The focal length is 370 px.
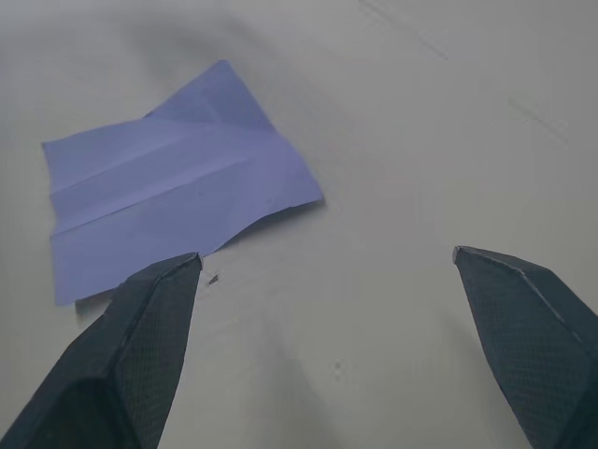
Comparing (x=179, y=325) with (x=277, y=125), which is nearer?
(x=179, y=325)

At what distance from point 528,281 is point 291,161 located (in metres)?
0.150

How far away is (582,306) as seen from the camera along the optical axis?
6.6cm

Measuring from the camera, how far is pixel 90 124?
246 mm

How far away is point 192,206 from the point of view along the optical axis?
0.195 meters

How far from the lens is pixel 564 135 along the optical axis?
0.201 m

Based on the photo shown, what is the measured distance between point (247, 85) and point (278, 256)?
138mm

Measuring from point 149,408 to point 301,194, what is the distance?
5.36 inches

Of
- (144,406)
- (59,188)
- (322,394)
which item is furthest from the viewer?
(59,188)

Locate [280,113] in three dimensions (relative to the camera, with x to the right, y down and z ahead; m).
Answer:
(-0.013, -0.070, 0.232)

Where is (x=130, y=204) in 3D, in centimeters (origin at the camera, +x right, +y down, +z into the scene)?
(-9.4, -1.0, 19.9)

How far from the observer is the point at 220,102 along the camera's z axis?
0.801ft

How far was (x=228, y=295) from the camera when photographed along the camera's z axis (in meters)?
0.167

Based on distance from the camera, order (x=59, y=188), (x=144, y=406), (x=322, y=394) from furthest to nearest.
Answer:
1. (x=59, y=188)
2. (x=322, y=394)
3. (x=144, y=406)

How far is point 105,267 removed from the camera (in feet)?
0.573

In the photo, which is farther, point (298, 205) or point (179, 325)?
point (298, 205)

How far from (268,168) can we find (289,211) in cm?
3.1

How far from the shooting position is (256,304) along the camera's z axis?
163 millimetres

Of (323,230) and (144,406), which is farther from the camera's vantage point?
(323,230)

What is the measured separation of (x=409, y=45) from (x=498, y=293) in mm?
240

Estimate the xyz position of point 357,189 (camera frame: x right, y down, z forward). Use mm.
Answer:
(30, -18, 192)

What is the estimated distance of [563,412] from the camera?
6.1 cm

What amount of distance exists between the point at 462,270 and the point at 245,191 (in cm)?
12.6
